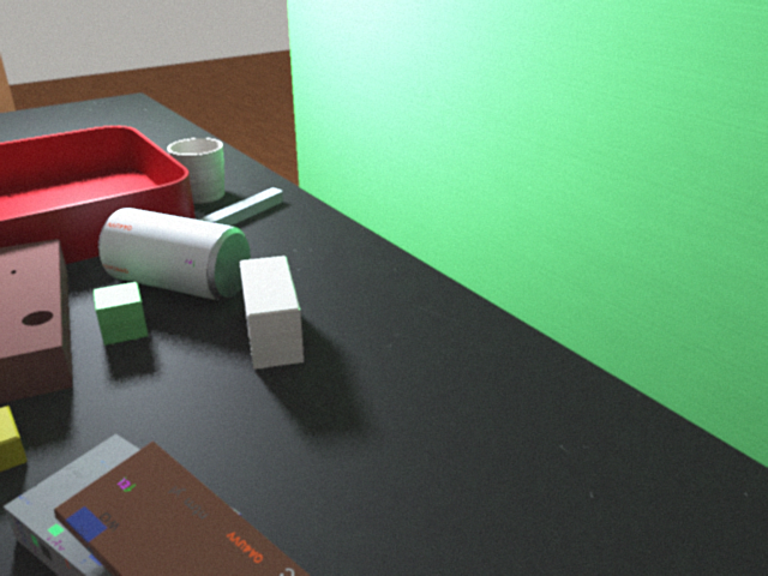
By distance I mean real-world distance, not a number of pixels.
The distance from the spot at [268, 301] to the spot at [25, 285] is 21.5 cm.
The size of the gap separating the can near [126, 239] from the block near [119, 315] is 2.5 cm.
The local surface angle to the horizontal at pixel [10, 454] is 90°.
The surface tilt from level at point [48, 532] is 1°.
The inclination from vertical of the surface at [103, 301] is 89°.
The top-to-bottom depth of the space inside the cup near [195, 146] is 5.8 cm.
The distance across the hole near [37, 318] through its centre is 2.2 cm.
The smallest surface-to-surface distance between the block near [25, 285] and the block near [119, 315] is 2.4 cm.
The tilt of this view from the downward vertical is 60°.
